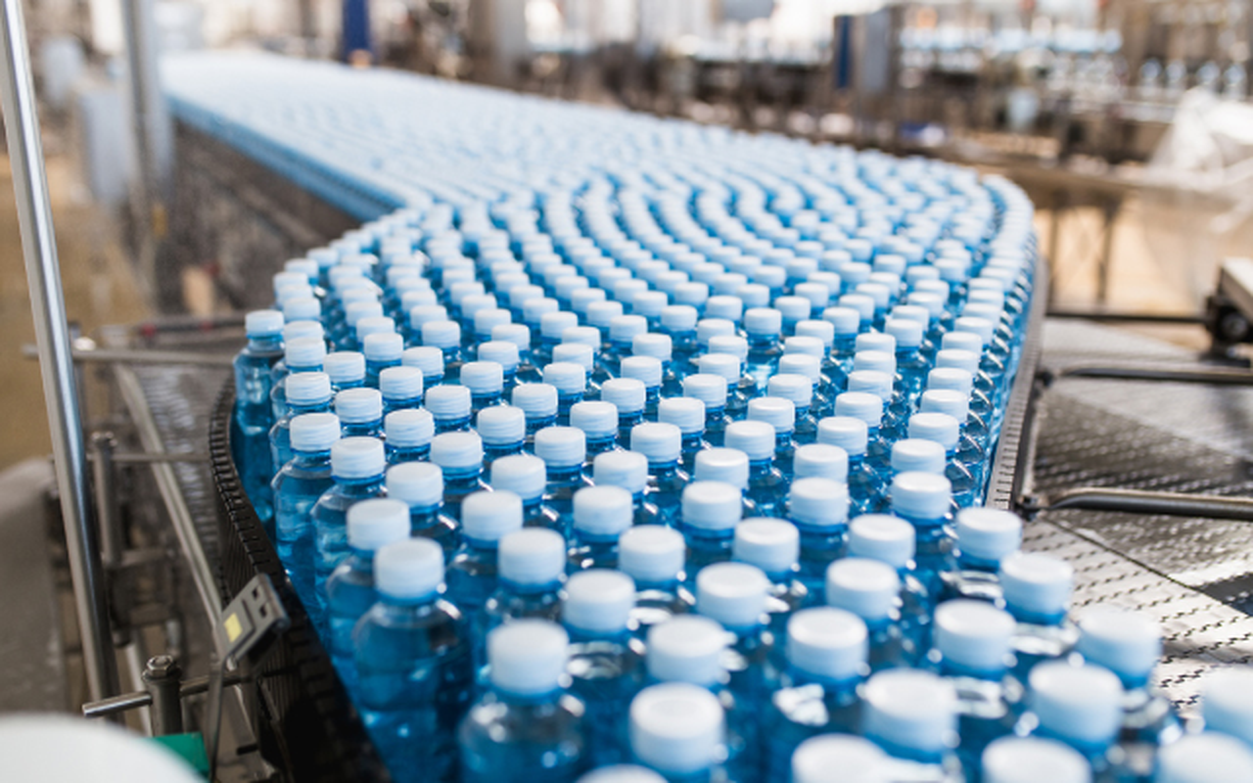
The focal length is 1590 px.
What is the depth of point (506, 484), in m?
0.60
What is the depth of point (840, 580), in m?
0.53
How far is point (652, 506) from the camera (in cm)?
62.2
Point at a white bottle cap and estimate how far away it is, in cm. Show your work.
Pixel: (1075, 701)
Opposite edges: (1028, 678), (1120, 723)
Apparent size = sqrt((1120 - 1028)**2 + (723 - 678)**2) = 102 px
Actual size ~ 3.1 cm
Depth = focal length * actual size / apparent size = 1590 * 3.1 / 102 = 48.3 cm
